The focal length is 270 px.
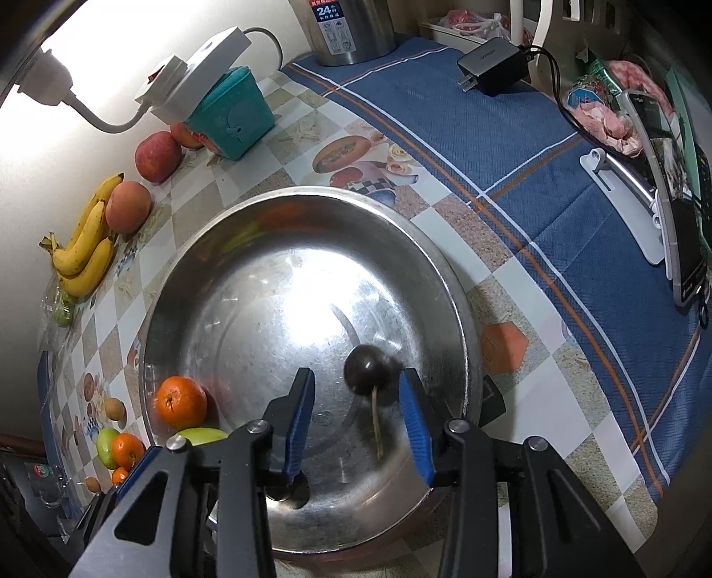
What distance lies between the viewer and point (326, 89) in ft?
0.829

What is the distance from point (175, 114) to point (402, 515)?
330mm

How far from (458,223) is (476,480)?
6.06 inches

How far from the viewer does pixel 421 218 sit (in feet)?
0.570

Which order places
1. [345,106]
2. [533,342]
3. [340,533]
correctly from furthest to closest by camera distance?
1. [345,106]
2. [533,342]
3. [340,533]

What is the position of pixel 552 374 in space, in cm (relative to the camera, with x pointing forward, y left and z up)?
(12.6, -11.6, -4.0)

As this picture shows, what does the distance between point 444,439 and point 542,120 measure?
29.0cm

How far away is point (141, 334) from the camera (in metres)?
0.219

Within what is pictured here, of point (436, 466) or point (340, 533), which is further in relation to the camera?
point (340, 533)

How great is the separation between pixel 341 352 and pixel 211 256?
0.414ft

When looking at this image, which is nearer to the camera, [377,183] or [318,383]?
[318,383]

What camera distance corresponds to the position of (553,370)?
0.126m

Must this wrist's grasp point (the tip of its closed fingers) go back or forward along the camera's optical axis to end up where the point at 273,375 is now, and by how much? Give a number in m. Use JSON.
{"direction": "forward", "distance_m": 0.042}

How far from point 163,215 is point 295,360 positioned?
261 millimetres

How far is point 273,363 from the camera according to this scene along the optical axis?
0.173 metres

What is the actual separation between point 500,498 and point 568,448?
0.167 feet

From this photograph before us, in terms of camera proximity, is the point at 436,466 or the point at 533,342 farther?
the point at 533,342

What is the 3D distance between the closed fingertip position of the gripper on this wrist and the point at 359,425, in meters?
0.039

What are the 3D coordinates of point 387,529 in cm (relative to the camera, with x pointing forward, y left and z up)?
(9.9, -1.6, -10.8)

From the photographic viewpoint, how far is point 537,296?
5.49 inches

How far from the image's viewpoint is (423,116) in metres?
0.202

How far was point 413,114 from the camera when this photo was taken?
205 mm

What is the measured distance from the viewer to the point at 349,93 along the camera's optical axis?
0.238 metres

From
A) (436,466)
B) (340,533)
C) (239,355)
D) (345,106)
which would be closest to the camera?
(436,466)

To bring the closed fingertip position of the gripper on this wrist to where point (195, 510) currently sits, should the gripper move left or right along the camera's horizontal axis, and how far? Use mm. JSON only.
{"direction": "left", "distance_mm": 45}

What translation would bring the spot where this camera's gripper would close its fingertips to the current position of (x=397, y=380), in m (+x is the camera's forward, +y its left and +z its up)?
(0.018, -0.023, -0.005)

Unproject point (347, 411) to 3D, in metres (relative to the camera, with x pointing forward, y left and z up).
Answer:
(0.153, 0.004, -0.062)
